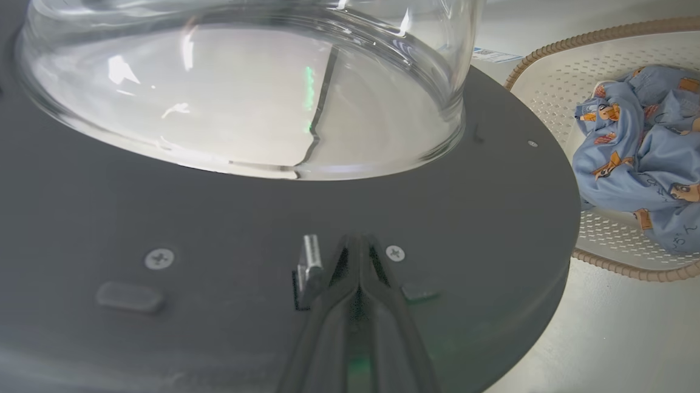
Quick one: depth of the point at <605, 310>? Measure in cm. The camera is 41.5 cm from the point at <605, 310>.
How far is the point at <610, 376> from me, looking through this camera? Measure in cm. It's 40.0 cm away.
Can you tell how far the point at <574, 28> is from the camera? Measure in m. Close to 0.331 m.
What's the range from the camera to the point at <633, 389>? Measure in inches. It's 14.7 in away.
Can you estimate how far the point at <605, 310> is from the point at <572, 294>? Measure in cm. Around 5.1 cm.
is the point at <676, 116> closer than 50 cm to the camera yes
